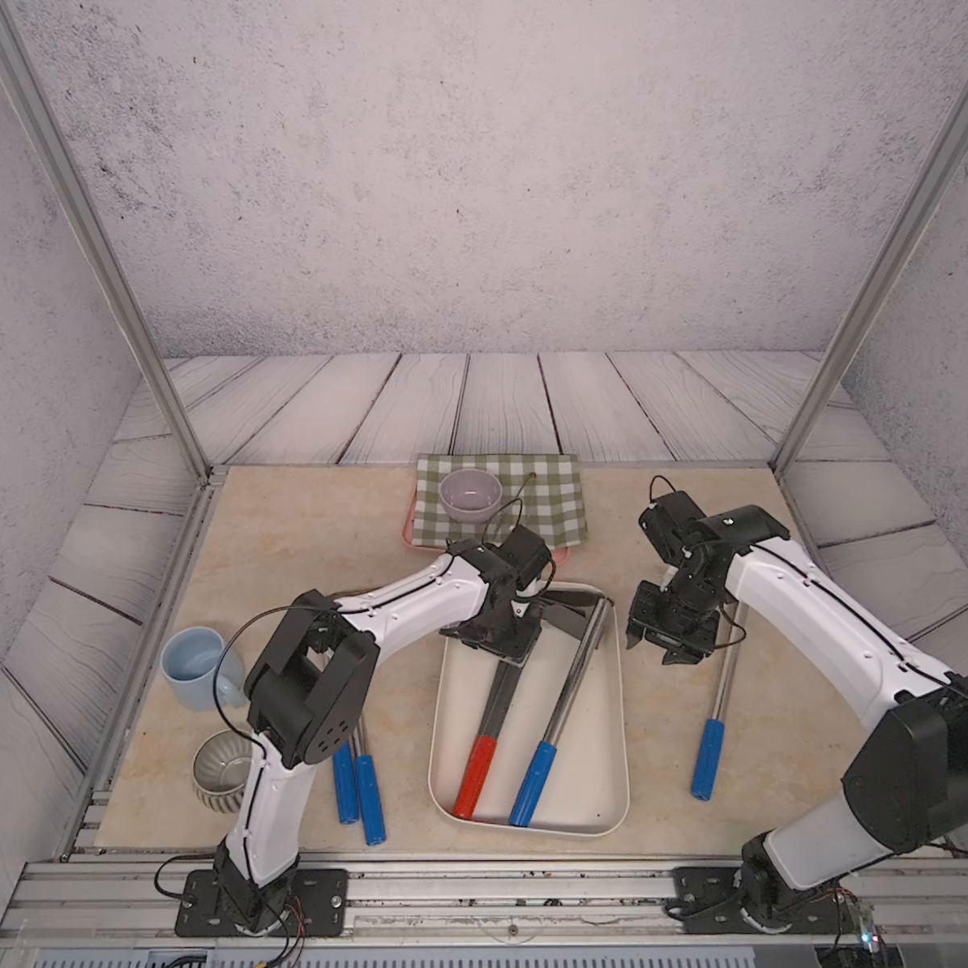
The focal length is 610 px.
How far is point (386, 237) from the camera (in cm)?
92.7
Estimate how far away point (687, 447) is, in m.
1.246
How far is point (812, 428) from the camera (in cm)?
116.9
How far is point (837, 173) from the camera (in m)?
0.860
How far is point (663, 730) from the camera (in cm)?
89.1
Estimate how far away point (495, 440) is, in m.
1.233
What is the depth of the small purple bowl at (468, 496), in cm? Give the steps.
True size ≈ 11.0 cm
Edge pixels: (439, 496), (498, 496)
Size in the image = 498 − 439 = 59 px
Distance from the camera = focal length × true size / size in the image = 610 × 11.0 / 59 = 113.7 cm
